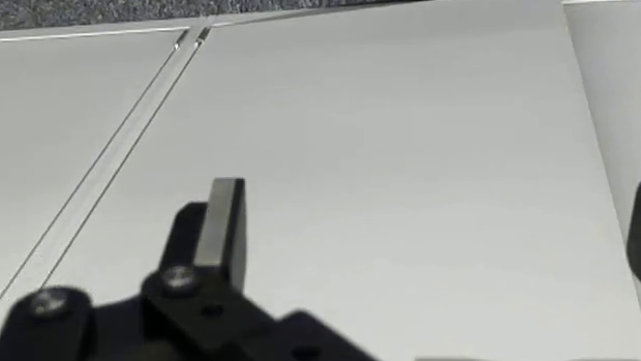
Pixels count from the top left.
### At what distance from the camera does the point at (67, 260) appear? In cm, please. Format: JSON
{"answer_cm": 84.0}

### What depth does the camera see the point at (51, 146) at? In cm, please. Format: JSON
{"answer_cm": 106.3}

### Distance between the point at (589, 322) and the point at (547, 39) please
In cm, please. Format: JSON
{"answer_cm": 53.8}

